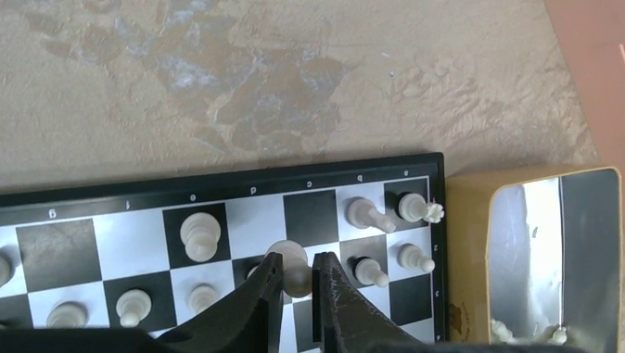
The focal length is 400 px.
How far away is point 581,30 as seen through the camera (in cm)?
28.1

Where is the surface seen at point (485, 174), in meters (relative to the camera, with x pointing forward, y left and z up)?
(0.274, -0.121, 0.001)

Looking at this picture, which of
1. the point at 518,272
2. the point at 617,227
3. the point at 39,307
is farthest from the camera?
the point at 518,272

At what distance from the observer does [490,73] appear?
0.281m

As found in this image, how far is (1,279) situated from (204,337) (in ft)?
0.533

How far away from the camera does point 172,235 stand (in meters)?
0.205

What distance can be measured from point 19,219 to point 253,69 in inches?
5.38

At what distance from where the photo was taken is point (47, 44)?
0.650ft

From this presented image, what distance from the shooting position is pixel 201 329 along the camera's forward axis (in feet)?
0.252

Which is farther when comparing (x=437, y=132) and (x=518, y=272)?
(x=518, y=272)

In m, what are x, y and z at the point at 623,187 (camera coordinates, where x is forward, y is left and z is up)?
(0.316, -0.256, -0.009)

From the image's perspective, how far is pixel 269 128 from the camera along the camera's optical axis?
0.234m

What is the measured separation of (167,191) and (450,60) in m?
0.199

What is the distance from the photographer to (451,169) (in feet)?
0.906

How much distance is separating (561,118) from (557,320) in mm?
165

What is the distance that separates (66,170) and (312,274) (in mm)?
149

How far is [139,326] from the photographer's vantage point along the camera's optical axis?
0.665 feet

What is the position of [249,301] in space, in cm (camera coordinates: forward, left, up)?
(9.3, 1.5, -3.0)

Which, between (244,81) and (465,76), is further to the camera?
(465,76)

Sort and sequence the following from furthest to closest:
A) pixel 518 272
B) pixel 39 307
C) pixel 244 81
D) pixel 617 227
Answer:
pixel 518 272
pixel 617 227
pixel 244 81
pixel 39 307

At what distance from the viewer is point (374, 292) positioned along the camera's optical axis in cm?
24.4

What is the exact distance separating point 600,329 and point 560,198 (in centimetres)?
10.2
